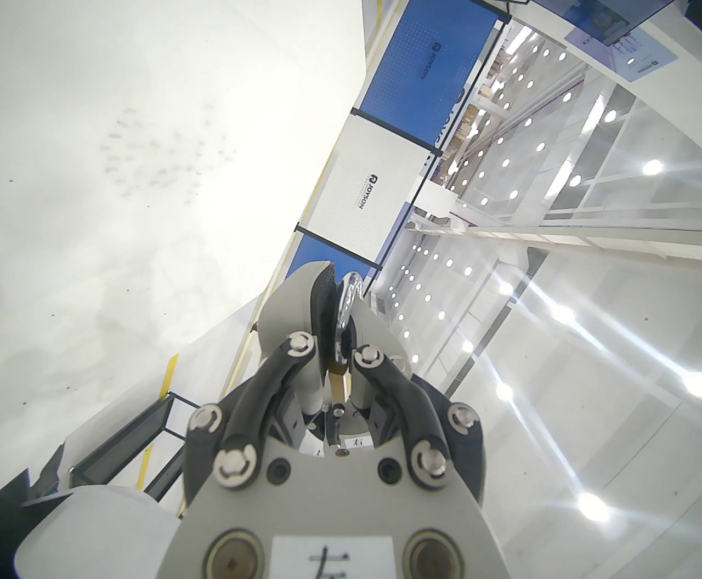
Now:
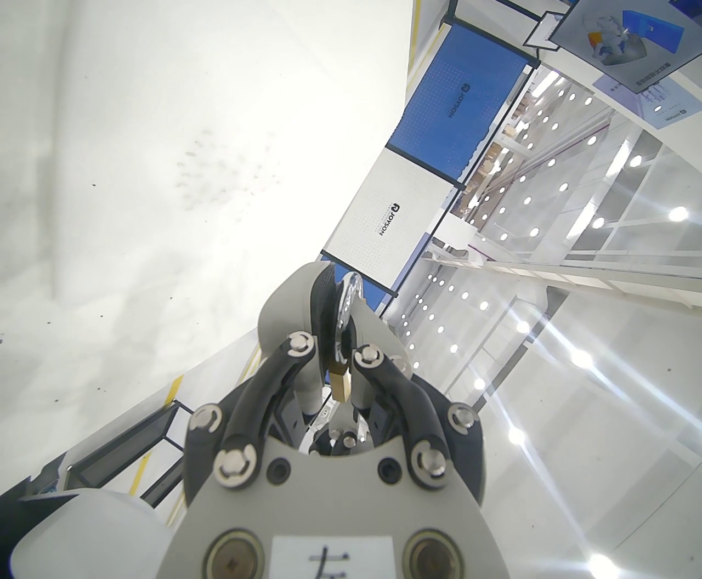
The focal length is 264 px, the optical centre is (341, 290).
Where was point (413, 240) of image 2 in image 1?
[394, 211]
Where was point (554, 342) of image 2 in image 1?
[536, 300]
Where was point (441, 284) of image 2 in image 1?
[426, 254]
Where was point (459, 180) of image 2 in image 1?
[436, 145]
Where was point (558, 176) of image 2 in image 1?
[535, 136]
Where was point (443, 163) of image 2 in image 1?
[418, 129]
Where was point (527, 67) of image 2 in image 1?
[498, 22]
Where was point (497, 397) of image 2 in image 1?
[485, 356]
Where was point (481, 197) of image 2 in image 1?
[460, 162]
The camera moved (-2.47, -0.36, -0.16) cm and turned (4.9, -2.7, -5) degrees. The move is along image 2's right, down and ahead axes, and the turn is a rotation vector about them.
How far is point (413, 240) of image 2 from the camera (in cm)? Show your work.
Same point in image 1: (394, 211)
Lens distortion: small
With the camera's turn undone = (394, 211) rotated by (-4.9, 2.7, 5) degrees = (411, 240)
Disparity in x = 411 - 413 = -2 px, too small to triangulate
Depth: about 314.1 cm
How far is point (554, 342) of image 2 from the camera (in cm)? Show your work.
Same point in image 1: (536, 300)
Lens distortion: too large to triangulate
Depth: about 720.5 cm
